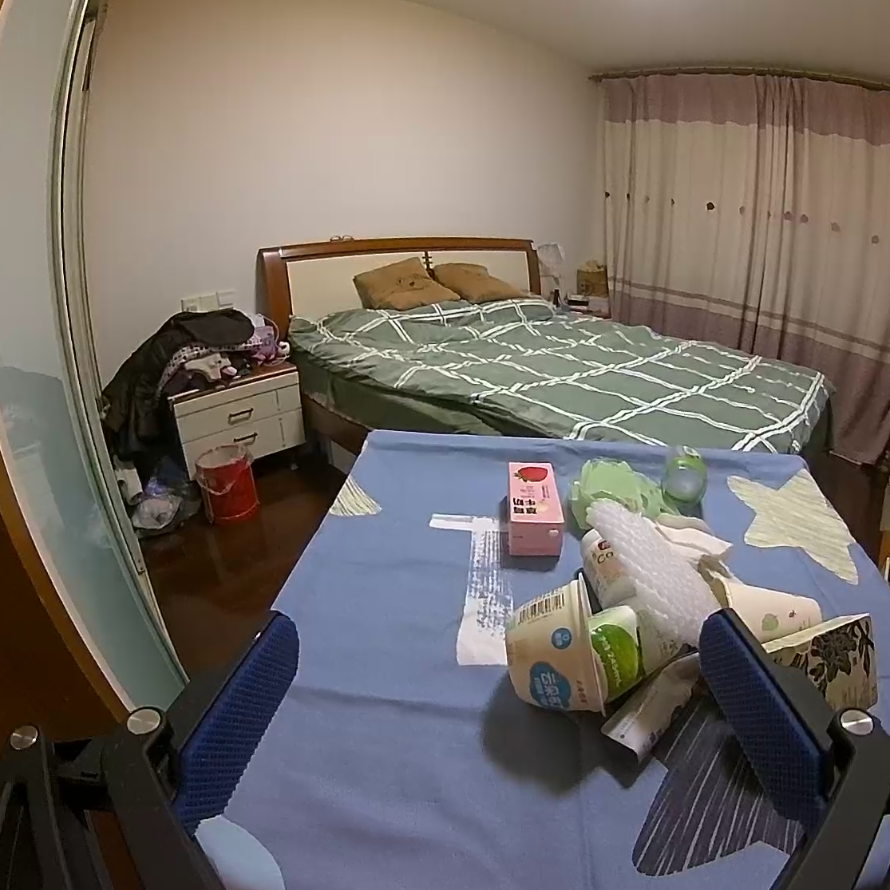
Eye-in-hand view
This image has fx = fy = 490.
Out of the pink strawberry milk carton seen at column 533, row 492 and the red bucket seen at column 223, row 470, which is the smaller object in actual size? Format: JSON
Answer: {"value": "pink strawberry milk carton"}
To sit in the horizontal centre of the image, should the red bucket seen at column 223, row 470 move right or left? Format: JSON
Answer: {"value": "right"}
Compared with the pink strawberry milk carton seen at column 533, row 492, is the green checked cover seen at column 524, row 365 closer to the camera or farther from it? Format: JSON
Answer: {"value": "farther"}
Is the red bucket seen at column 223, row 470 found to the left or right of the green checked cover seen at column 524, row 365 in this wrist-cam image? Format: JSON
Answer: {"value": "left"}
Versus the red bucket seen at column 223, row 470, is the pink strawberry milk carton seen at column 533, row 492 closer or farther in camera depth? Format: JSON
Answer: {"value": "closer"}
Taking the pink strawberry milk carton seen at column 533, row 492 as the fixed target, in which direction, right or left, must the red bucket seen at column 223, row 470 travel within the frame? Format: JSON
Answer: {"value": "right"}
